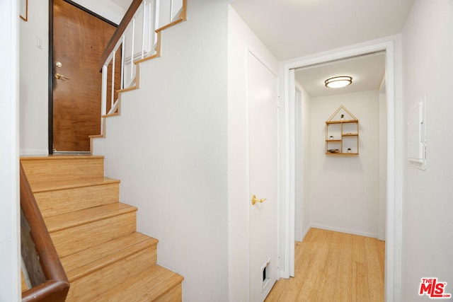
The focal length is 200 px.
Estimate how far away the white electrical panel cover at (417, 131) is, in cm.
118.8
